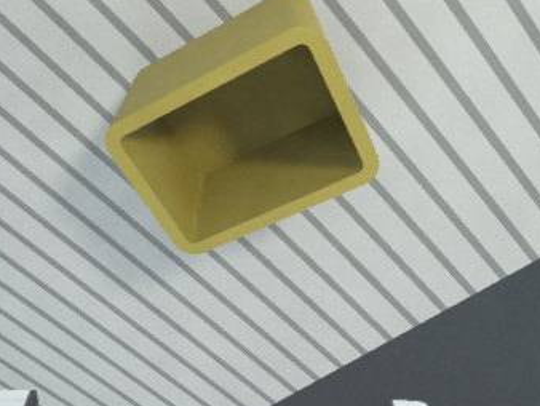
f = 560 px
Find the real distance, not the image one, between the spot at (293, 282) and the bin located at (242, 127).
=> 0.110 meters
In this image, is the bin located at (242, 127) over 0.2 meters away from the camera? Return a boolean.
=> True
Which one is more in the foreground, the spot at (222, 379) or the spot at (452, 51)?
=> The spot at (452, 51)
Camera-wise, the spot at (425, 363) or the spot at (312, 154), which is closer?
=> The spot at (312, 154)
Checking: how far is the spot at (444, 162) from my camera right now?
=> 0.309 meters
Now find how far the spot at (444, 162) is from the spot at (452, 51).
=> 0.059 meters
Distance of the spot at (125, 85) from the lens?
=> 0.280 meters
